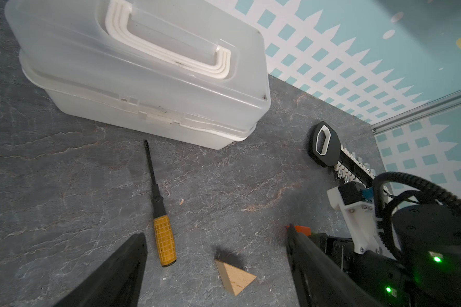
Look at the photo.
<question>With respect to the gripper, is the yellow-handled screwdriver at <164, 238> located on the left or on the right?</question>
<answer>It's left for the yellow-handled screwdriver at <164, 238>.</answer>
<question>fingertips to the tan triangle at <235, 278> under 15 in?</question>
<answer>yes</answer>
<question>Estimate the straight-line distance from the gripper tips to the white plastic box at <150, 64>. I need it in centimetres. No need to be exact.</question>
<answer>15 cm, roughly.</answer>
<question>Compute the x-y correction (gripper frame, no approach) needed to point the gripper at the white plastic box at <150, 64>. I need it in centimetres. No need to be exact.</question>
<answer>The in-plane displacement from the gripper axis to the white plastic box at <150, 64> amounts to 6 cm to the left and 8 cm up.</answer>
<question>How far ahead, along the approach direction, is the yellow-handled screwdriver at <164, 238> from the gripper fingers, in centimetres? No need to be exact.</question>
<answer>8 cm along the approach axis.</answer>
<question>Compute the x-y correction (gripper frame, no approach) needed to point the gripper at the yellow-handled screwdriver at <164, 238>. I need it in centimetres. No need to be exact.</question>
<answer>Move 6 cm to the left and 11 cm down.</answer>
